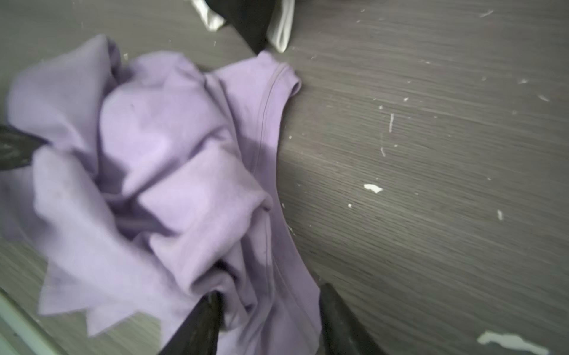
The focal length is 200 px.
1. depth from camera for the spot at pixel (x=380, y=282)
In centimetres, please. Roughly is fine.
13 centimetres
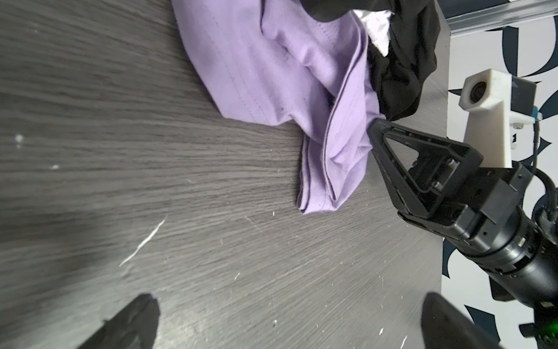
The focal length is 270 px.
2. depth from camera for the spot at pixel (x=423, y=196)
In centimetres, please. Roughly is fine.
22 centimetres
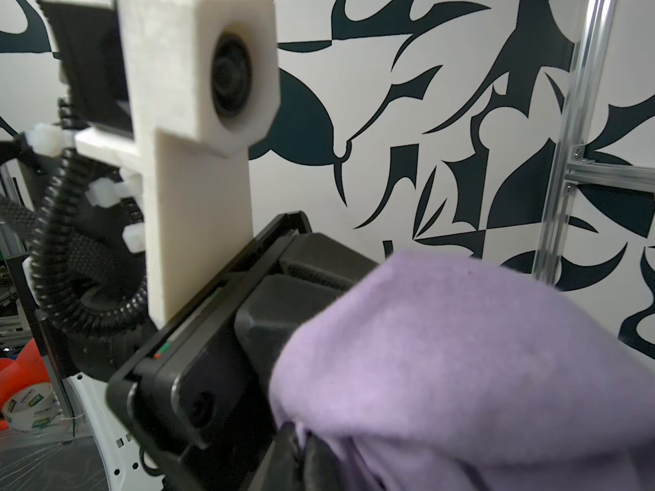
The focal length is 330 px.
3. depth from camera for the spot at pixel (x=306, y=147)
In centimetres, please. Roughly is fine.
59 centimetres
